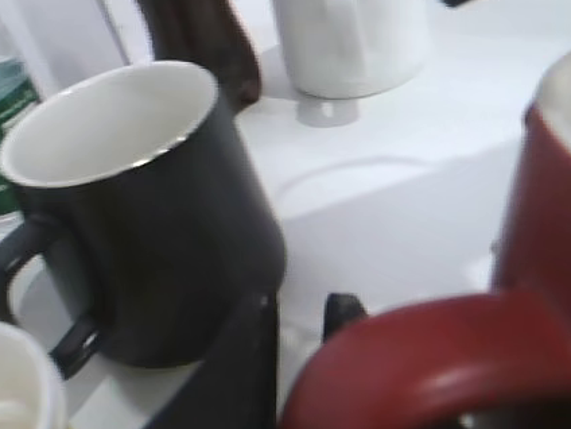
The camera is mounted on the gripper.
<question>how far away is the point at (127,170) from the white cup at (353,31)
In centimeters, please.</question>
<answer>16.1 cm</answer>
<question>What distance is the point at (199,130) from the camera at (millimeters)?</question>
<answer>211 mm</answer>
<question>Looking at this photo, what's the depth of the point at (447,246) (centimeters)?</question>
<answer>25.3 cm</answer>
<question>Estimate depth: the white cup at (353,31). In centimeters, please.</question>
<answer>31.6 cm</answer>
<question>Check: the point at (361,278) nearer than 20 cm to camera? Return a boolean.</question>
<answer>False</answer>
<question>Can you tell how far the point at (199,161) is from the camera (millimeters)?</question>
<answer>212 mm</answer>
